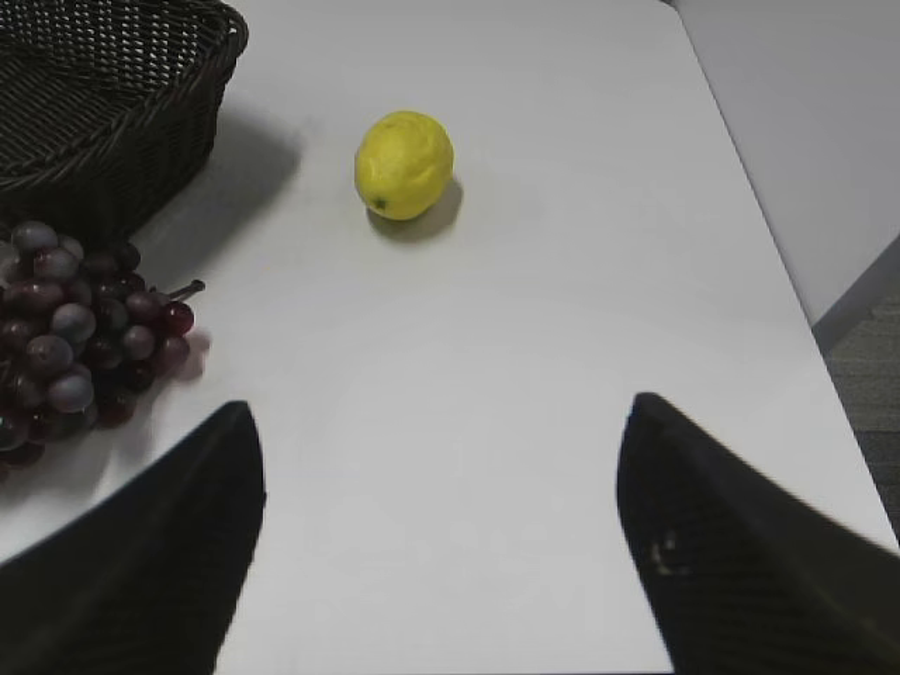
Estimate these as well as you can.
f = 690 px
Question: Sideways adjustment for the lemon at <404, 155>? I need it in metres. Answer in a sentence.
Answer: The off-center distance of the lemon at <404, 155> from the gripper centerline is 0.019 metres left.

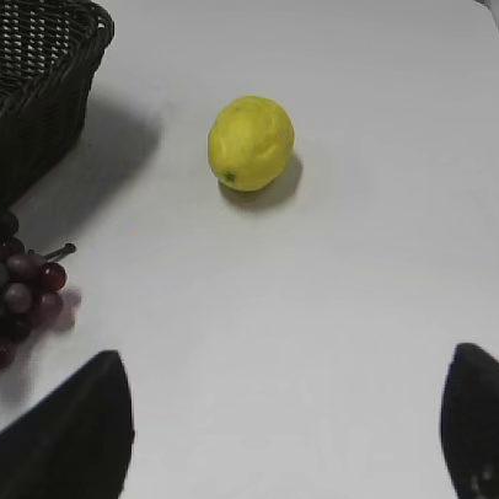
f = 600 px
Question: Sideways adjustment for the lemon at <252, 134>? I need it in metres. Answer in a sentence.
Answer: The off-center distance of the lemon at <252, 134> from the gripper centerline is 0.021 metres left.

